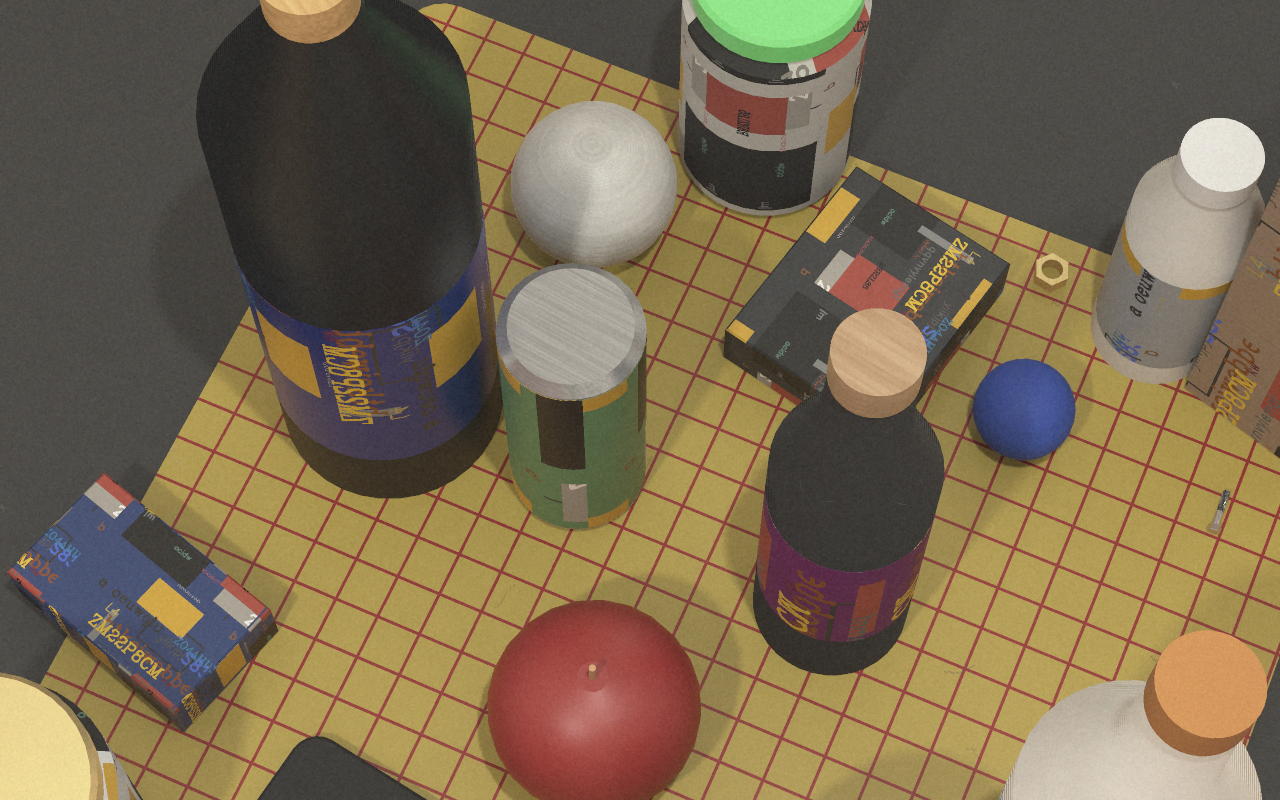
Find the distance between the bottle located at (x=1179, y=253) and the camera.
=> approximately 0.99 m
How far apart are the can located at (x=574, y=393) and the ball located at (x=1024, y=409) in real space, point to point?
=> approximately 0.20 m
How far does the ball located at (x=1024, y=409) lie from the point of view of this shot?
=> approximately 1.04 m
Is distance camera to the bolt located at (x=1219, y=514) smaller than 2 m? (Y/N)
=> Y
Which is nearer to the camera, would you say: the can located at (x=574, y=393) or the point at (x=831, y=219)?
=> the can located at (x=574, y=393)
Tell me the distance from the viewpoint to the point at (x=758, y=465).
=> approximately 1.07 m
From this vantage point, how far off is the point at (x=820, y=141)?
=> approximately 1.06 m
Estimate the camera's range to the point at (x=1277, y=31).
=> approximately 1.15 m
